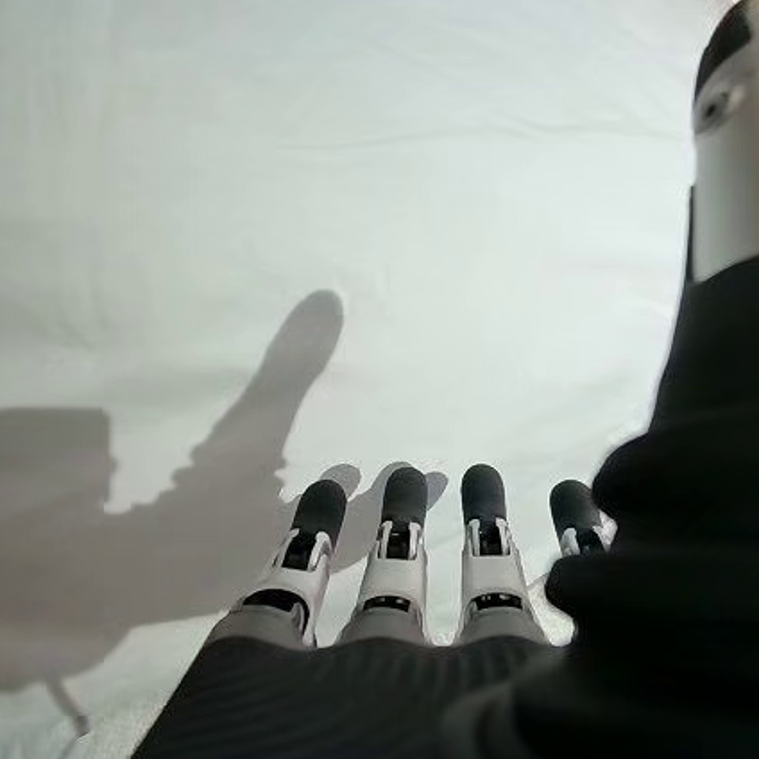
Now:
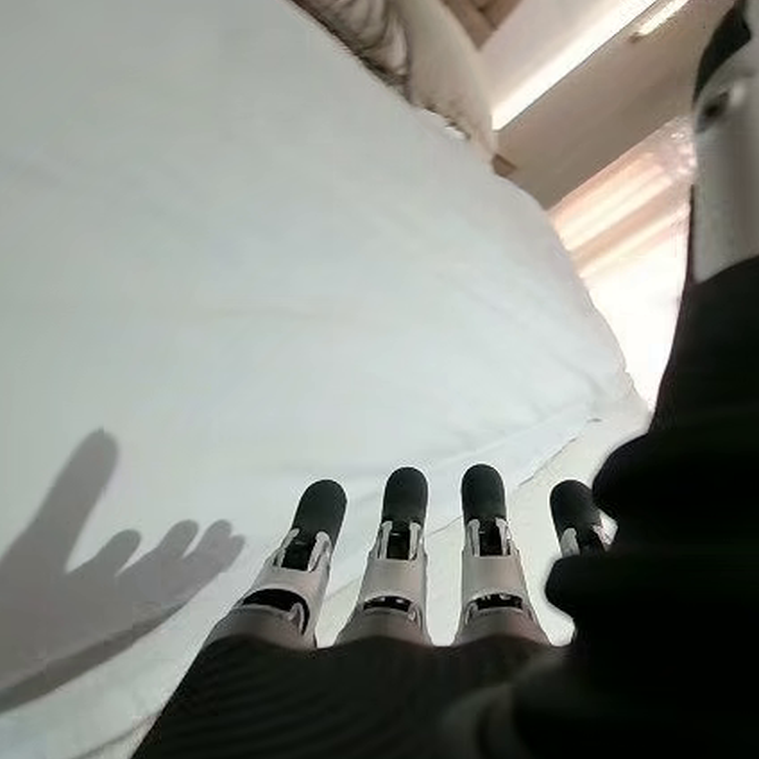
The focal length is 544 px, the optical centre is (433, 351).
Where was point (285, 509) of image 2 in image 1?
[477, 144]
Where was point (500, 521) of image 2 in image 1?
on the gripper
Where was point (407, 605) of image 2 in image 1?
on the gripper
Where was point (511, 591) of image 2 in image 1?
on the gripper
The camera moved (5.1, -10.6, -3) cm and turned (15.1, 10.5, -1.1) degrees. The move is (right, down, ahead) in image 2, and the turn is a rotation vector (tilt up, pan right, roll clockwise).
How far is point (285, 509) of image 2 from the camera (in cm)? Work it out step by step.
In image 1: (477, 144)
Lens distortion: small
With the camera's turn undone = (477, 144) rotated by (-15.1, -10.5, 1.1) degrees = (379, 296)
Shift in y = 296 − 509 = -213 px
Pixels from centre = 296 − 351 = -55 px
Depth = (focal length × move down − pixels from centre × move ahead) / shift = (544 × (-10.6) − (-55) × (-3)) / (-213) = (-5766.4 − 165) / (-213) = -5931.4 / (-213) = 27.8 cm
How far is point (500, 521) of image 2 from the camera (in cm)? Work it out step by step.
In image 1: it moves with the camera, so can't triangulate
Estimated depth ≈ 12.6 cm
